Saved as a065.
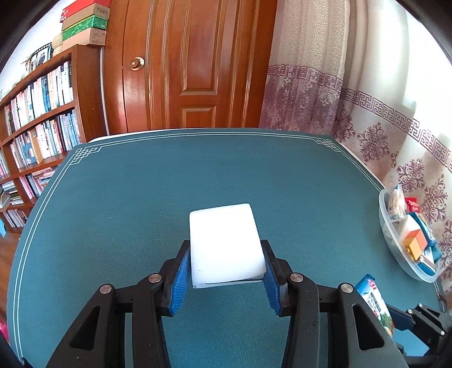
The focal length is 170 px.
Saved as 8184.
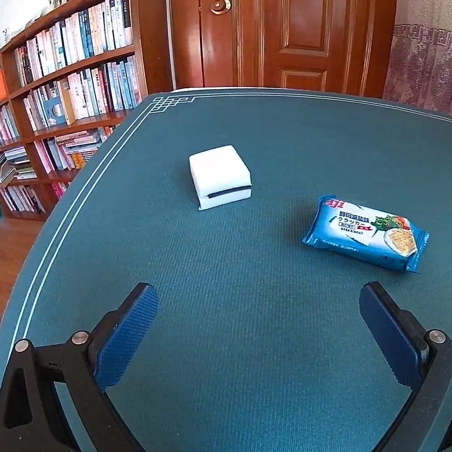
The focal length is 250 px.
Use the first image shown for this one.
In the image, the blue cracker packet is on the right.
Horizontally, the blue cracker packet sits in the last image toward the right.
